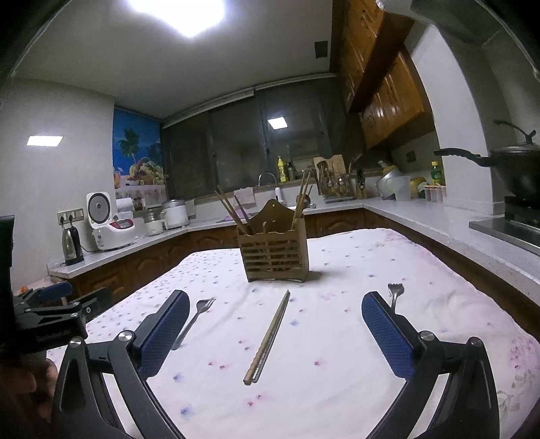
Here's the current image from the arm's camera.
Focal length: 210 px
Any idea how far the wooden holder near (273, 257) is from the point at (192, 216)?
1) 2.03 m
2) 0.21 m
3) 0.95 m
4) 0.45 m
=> 1
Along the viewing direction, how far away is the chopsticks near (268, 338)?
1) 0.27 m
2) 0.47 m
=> 1
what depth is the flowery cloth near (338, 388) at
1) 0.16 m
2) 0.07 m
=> 1
